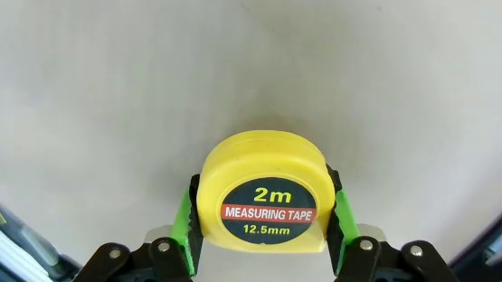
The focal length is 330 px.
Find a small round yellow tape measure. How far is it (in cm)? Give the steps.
Location: (265, 197)
Edge pixels: (198, 191), (334, 191)
Size in the image = 334 - 198 = 136 px
Actual size ≈ 5.1 cm
Depth = focal length × actual size / size in the image = 330 × 5.1 / 136 = 12.4 cm
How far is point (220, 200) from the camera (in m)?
0.117
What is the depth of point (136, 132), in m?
0.166
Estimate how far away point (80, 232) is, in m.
0.198
